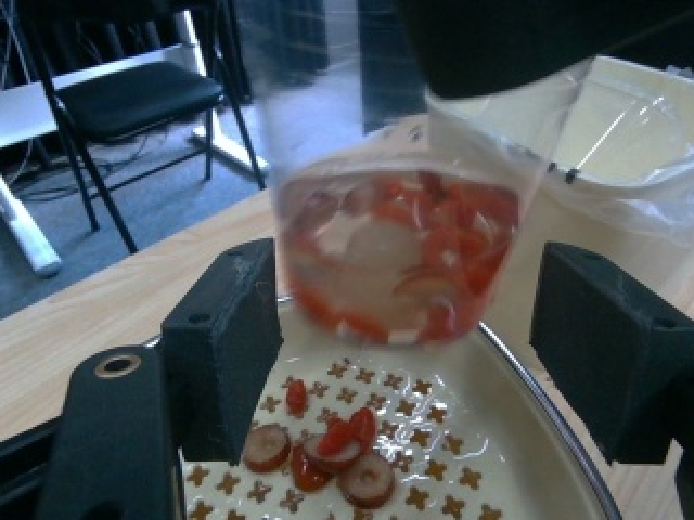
distance from camera to the point at column 185, row 213? (in cm) Number only.
=> 153.5
distance from camera to the point at column 567, row 315? (in cm) Number only.
=> 8.7
distance from camera to the point at column 627, row 380? (in cm) Number only.
=> 7.0
